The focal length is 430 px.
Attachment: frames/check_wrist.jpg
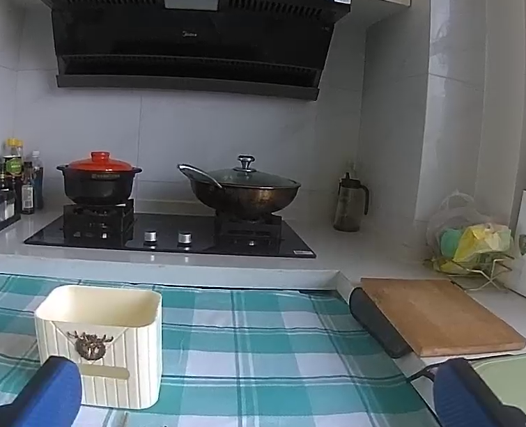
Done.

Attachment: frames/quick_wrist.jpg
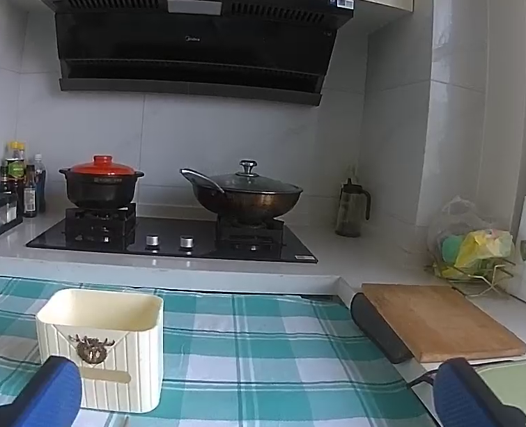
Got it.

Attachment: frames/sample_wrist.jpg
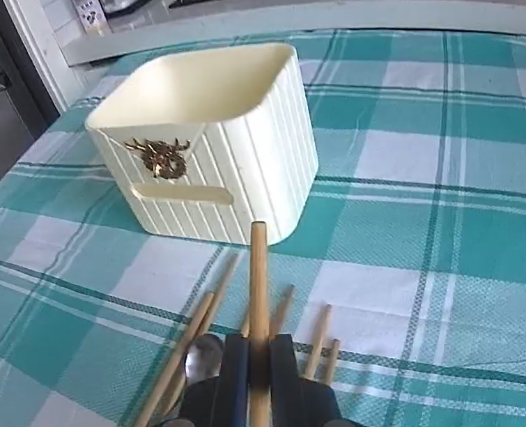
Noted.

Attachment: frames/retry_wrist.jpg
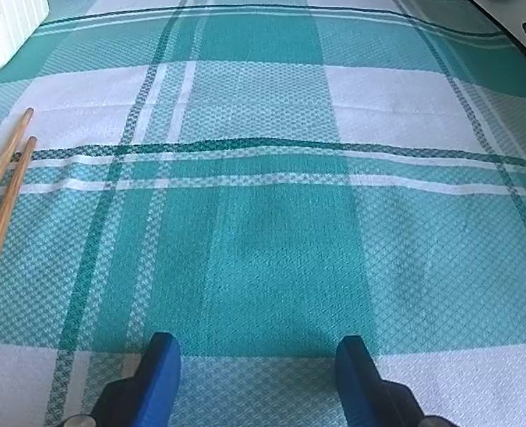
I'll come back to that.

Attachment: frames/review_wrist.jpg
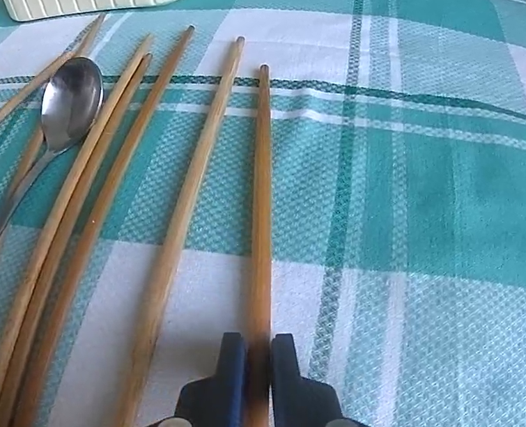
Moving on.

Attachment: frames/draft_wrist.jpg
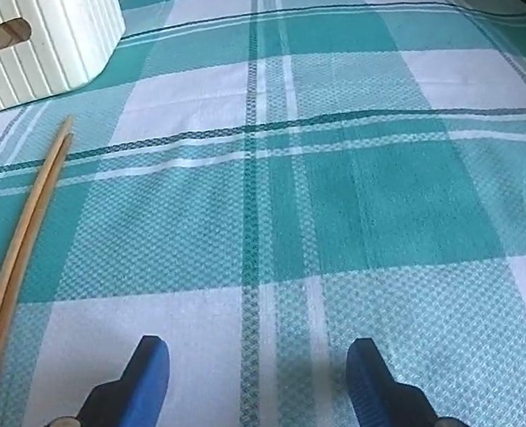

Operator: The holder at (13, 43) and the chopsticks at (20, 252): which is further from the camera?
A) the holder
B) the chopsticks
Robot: A) the holder
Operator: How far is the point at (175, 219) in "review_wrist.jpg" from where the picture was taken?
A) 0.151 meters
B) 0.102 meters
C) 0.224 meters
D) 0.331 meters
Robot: A) 0.151 meters
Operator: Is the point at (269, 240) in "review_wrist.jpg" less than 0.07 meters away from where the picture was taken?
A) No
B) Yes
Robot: A) No
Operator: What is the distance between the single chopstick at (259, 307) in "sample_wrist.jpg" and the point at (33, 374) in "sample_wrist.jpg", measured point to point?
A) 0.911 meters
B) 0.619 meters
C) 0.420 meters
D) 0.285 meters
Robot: D) 0.285 meters
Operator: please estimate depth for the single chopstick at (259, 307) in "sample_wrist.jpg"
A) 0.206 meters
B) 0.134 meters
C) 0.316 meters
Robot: B) 0.134 meters
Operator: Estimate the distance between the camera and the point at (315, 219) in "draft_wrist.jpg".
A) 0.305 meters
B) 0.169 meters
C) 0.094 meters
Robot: B) 0.169 meters
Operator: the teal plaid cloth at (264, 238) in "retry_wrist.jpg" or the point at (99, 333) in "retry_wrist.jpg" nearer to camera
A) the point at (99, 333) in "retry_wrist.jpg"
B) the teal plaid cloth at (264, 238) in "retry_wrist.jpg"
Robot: A) the point at (99, 333) in "retry_wrist.jpg"
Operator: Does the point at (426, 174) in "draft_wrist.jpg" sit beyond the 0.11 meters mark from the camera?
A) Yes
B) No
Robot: A) Yes
